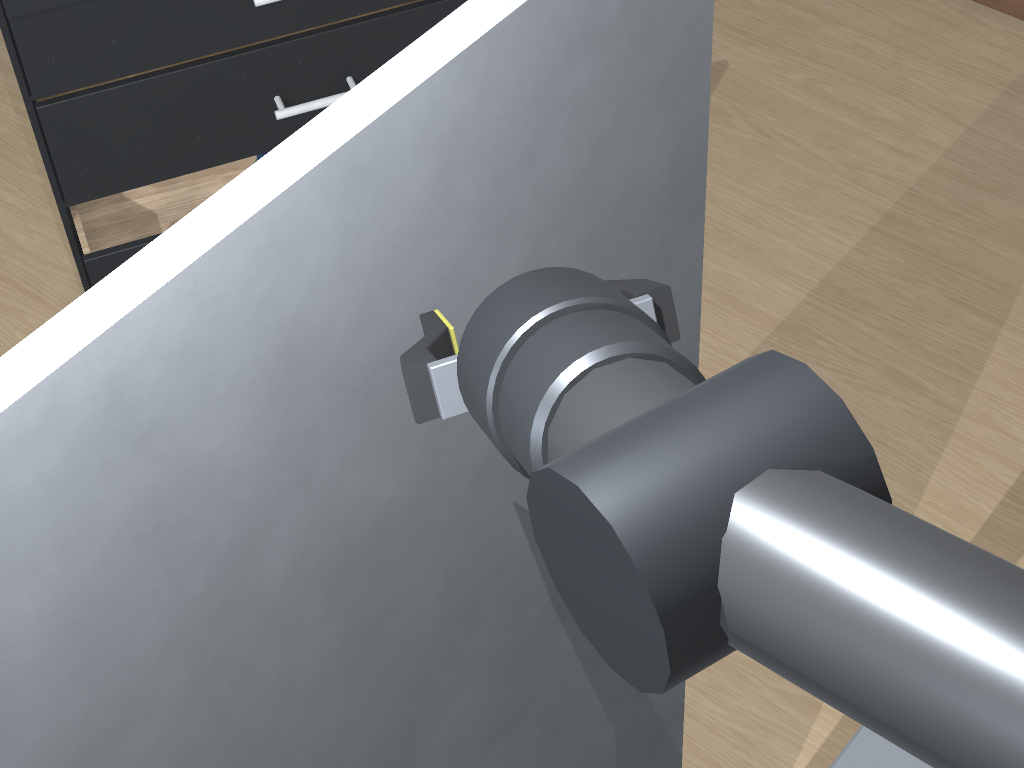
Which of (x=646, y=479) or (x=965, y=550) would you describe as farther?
(x=646, y=479)

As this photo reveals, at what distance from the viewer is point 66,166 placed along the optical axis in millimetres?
2092

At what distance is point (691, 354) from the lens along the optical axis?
1.04m

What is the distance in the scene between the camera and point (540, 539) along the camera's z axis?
0.54 metres

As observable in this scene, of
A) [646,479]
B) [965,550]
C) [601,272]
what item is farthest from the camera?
[601,272]

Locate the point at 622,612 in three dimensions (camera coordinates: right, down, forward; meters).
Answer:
(0.031, 0.065, 0.508)

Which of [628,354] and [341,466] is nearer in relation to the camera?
[628,354]

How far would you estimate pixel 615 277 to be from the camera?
919 millimetres

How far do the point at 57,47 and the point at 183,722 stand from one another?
135.0 centimetres

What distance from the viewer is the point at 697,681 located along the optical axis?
6.694ft

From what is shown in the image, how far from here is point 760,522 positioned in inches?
19.16

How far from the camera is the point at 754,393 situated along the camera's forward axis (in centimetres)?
51.4

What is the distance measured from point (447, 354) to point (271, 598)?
0.16 m

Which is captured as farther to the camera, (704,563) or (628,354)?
(628,354)

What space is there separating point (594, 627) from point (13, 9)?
1483 millimetres

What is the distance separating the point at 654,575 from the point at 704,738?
1.55 metres

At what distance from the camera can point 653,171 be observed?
0.90m

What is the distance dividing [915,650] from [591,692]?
73.7 cm

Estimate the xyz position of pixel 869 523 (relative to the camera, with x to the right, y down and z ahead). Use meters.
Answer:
(0.095, 0.037, 0.475)

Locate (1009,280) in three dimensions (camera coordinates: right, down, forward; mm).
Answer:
(676, -141, 2439)

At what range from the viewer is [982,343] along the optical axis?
2365mm

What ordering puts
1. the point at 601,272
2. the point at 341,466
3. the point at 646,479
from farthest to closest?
the point at 601,272 → the point at 341,466 → the point at 646,479

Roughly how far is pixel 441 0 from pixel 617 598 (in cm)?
169.6
